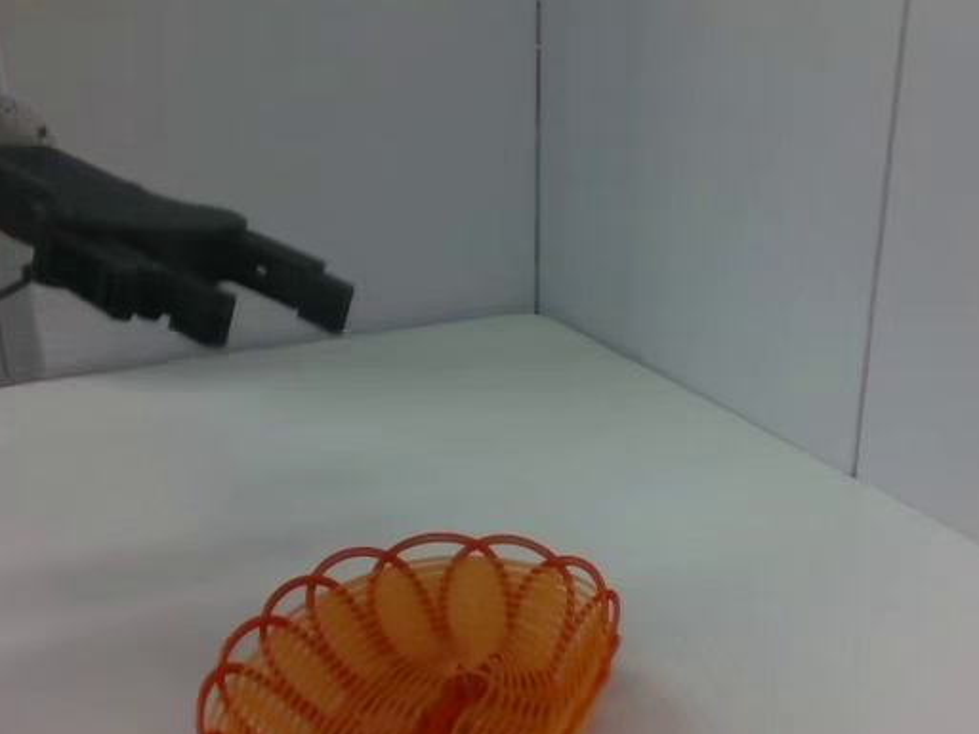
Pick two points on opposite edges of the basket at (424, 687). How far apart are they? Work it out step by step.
Real span: about 14.0 cm
Edge pixels: (210, 676), (607, 676)
Apparent span = 607 - 210 = 397 px
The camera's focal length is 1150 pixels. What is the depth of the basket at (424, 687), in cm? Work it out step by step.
Depth = focal length * real span / apparent span = 1150 * 14.0 / 397 = 40.6 cm
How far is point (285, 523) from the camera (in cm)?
60.2
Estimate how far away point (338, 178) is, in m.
0.876
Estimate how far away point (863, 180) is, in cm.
60.4
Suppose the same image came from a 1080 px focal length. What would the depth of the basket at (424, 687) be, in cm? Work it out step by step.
Depth = focal length * real span / apparent span = 1080 * 14.0 / 397 = 38.1 cm
